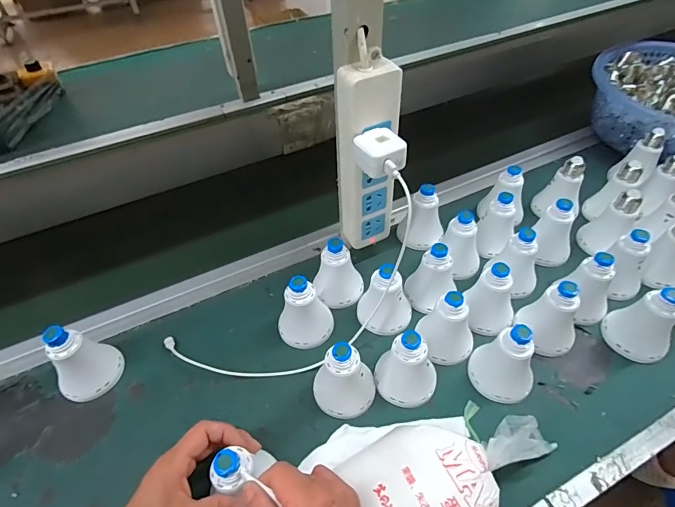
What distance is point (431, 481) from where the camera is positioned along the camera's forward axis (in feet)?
0.993

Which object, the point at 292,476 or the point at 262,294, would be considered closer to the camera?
the point at 292,476

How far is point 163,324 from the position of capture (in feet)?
1.641

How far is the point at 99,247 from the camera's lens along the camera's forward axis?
637mm

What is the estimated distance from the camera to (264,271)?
0.550 metres

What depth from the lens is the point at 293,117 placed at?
0.703 meters

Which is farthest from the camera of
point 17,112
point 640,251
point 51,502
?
point 17,112

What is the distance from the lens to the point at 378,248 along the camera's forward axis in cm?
56.2

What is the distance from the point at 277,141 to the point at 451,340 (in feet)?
1.549

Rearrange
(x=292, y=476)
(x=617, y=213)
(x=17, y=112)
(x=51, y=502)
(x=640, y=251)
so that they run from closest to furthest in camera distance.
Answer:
(x=292, y=476)
(x=51, y=502)
(x=640, y=251)
(x=617, y=213)
(x=17, y=112)

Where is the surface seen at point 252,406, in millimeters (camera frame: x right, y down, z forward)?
(-90, 162, 426)

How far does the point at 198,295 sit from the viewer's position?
1.731 ft

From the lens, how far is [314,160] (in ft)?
2.308

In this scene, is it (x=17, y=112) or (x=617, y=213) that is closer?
(x=617, y=213)

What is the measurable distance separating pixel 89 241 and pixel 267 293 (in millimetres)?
330

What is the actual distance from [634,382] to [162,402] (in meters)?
0.504

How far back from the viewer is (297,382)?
436 mm

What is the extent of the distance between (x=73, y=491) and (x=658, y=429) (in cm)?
55.9

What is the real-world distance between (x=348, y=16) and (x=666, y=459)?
1.045 metres

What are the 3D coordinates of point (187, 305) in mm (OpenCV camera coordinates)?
(-193, 68, 518)

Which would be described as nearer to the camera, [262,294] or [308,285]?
[308,285]

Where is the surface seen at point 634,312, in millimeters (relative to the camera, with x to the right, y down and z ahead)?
(332, 65, 449)

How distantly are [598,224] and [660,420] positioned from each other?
0.260m
